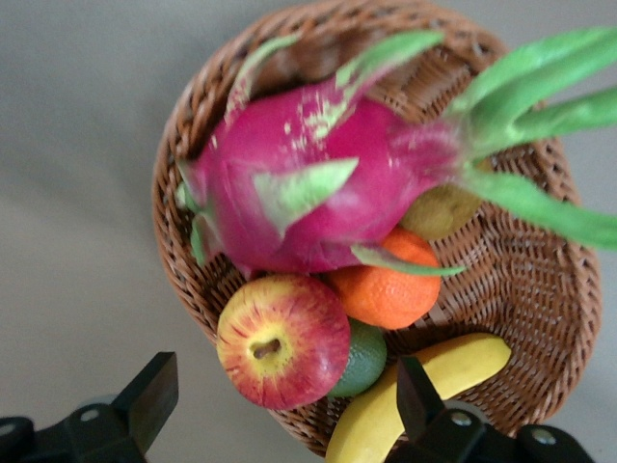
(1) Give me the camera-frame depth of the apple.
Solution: 18.6 centimetres
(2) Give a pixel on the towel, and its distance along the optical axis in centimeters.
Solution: not in the image
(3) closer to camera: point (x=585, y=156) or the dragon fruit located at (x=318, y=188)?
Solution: the dragon fruit located at (x=318, y=188)
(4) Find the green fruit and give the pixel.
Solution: (x=362, y=362)
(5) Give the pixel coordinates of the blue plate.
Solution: blue plate not found
